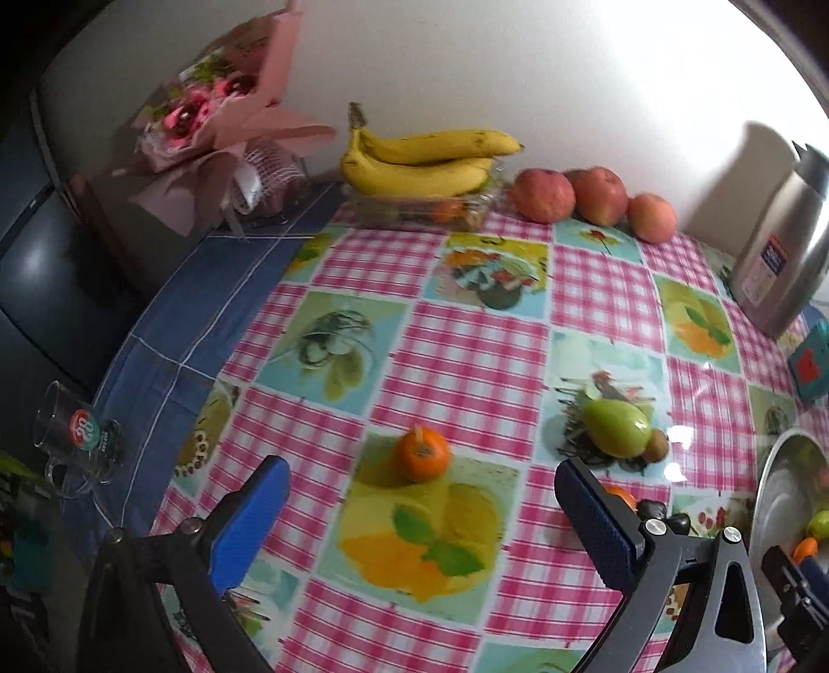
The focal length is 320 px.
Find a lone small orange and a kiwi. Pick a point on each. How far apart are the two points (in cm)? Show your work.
Lone small orange: pixel (423, 454), depth ≈ 19.1 cm
Kiwi: pixel (658, 445), depth ≈ 17.7 cm
Gap across the image ≈ 17.1 cm
Depth gap = 19.1 - 17.7 = 1.4 cm
Total distance = √(gap across the image² + depth gap²) = √(17.1² + 1.4²) = 17.2 cm
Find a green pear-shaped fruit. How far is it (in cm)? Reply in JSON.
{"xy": [617, 427], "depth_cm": 18.1}
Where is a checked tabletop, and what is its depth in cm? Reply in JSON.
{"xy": [467, 352], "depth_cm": 26.1}
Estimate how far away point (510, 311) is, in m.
0.277
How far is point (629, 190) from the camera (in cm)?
32.8
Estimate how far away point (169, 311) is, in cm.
34.7
